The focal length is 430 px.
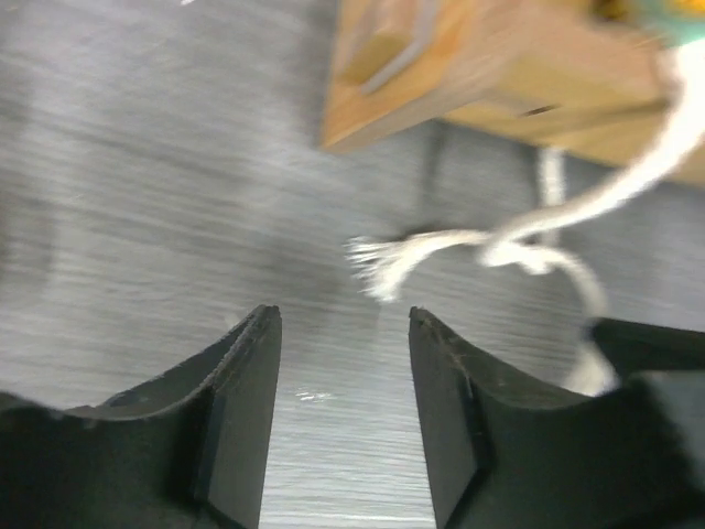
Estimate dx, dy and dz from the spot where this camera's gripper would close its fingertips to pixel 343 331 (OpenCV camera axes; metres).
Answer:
(-0.001, 0.009, 0.033)

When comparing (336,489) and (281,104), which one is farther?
(336,489)

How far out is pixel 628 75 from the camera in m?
0.086

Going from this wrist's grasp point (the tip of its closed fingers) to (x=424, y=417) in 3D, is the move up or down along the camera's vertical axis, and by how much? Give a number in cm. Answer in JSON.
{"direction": "down", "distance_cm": 2.3}

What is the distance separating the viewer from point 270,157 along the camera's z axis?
164 mm

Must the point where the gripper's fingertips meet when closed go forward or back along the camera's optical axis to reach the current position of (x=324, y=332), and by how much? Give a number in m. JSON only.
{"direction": "forward", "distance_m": 0.031}

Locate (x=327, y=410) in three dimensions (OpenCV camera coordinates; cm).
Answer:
(-1.1, 6.1, 18.5)

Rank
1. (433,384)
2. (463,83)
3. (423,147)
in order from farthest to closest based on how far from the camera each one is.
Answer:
(423,147), (433,384), (463,83)

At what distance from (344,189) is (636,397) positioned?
5.75 inches

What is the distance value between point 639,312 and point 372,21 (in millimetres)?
222

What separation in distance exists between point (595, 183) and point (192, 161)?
0.185 m

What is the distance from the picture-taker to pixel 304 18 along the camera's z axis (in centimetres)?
16.1

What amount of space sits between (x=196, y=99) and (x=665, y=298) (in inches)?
9.95

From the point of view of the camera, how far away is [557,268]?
210 millimetres

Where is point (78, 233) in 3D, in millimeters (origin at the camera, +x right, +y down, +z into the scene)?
(-96, -12, 149)

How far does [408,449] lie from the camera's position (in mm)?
199

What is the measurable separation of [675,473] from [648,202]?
23.3 centimetres

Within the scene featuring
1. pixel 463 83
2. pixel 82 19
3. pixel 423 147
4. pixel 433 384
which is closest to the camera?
pixel 463 83

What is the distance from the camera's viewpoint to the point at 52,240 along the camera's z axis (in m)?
0.147

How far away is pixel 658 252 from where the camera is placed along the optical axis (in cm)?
22.8

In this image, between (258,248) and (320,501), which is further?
(320,501)

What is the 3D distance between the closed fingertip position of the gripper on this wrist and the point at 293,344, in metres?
0.037

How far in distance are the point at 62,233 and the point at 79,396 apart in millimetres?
59

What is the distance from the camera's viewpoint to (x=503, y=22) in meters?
0.068

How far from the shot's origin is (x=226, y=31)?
0.154m

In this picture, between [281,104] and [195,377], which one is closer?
[195,377]

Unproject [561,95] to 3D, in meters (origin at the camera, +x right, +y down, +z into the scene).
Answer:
(0.046, -0.038, 0.095)
